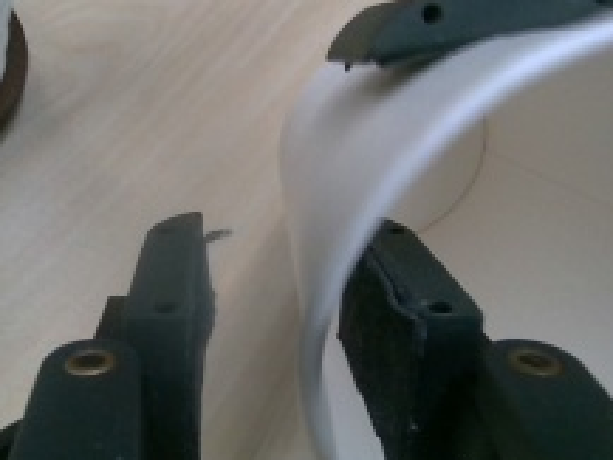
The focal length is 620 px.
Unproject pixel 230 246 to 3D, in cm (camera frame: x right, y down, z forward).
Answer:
(-3.1, 0.7, 24.5)

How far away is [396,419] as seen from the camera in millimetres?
83

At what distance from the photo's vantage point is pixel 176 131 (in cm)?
25.9

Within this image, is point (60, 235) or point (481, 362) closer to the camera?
point (481, 362)

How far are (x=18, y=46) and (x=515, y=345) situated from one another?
0.704 ft

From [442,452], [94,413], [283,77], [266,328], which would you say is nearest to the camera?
[94,413]

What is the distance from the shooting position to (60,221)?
0.698ft

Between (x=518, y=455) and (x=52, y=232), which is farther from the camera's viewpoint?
(x=52, y=232)

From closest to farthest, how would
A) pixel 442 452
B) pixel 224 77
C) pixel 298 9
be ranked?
pixel 442 452 → pixel 224 77 → pixel 298 9

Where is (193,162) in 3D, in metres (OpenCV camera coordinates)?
(-0.048, -0.029, 0.255)

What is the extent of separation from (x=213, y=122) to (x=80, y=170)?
0.225 feet

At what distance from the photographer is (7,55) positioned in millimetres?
216

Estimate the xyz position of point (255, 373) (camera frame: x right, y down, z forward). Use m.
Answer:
(-0.019, 0.053, 0.225)

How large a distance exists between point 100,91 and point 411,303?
20.6 cm

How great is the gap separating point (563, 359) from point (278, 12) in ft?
0.953

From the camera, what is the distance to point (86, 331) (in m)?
0.199

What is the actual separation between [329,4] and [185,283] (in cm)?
30.9

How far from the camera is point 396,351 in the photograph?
0.267 ft

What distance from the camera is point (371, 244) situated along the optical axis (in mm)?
96

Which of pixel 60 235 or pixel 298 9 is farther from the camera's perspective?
pixel 298 9

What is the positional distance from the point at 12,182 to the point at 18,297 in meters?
0.045

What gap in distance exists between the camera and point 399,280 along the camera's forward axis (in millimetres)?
86

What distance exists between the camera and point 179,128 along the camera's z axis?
0.853ft
